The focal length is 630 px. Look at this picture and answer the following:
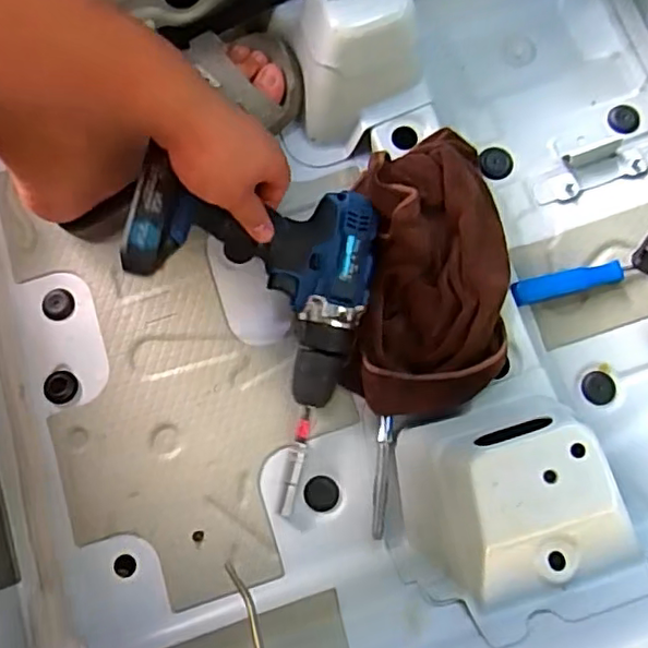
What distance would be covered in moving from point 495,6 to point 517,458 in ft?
1.545

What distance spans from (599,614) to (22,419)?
491mm

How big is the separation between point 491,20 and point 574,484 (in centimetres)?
47.4

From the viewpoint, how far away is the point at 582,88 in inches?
24.61

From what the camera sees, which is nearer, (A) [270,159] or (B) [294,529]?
(A) [270,159]

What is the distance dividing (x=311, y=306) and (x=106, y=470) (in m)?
0.235

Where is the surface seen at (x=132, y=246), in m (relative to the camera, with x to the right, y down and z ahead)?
(-0.143, -0.058, 0.470)

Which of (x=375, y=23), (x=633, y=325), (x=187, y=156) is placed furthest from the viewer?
(x=633, y=325)

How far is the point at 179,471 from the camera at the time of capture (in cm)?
55.8

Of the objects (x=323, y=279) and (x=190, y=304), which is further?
(x=190, y=304)

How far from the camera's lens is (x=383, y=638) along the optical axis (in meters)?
0.450

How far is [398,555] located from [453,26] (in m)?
0.518

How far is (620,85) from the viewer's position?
62.1 cm

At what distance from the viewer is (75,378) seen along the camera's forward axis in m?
0.573

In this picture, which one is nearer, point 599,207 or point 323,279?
point 323,279

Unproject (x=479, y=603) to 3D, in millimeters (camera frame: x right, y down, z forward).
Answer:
(110, 198, 444)

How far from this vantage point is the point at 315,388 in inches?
21.19

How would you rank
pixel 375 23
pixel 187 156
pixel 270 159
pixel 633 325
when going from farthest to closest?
pixel 633 325, pixel 375 23, pixel 270 159, pixel 187 156

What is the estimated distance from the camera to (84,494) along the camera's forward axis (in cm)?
55.5

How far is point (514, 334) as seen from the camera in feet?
1.767

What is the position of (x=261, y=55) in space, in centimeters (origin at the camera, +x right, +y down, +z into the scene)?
(-5.9, -25.4, 59.4)

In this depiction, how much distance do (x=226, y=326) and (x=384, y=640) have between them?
0.962ft

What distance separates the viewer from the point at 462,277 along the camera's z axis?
519 millimetres
